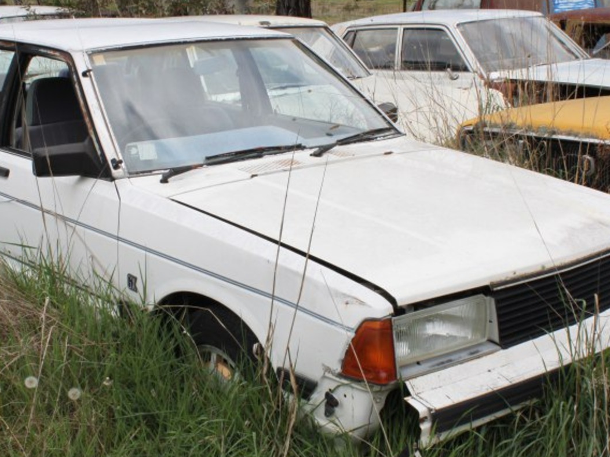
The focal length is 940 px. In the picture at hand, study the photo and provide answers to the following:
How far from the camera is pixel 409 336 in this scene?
9.31 feet

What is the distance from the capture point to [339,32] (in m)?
9.81

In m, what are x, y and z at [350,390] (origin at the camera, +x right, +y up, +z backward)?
(0.14, -0.48, -2.80)

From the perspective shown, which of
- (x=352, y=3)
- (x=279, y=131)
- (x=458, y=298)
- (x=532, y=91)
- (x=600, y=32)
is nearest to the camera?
(x=458, y=298)

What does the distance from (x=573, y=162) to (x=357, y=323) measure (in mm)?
2663

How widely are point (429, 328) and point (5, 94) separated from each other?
7.97 ft

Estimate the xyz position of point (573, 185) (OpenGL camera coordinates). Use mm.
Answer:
(1094, 174, -3905)

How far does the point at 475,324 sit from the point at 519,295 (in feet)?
0.62

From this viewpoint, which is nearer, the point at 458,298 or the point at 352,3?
the point at 458,298

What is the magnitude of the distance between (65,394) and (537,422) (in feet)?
5.26

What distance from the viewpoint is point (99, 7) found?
11596 millimetres

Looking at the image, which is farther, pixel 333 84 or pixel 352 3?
pixel 352 3

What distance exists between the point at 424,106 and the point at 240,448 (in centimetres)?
500

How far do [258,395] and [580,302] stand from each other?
1.14m

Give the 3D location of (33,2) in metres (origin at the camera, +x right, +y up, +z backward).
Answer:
(-4.48, 3.74, -15.24)

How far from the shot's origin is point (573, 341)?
3159 mm

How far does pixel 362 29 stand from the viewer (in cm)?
949

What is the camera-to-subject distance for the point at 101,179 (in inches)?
144

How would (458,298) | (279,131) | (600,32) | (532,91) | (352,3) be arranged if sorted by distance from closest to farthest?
(458,298) < (279,131) < (532,91) < (600,32) < (352,3)

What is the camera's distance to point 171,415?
313 cm

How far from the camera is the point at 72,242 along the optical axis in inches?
149

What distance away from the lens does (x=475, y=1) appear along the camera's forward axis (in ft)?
41.4

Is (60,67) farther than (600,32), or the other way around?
(600,32)
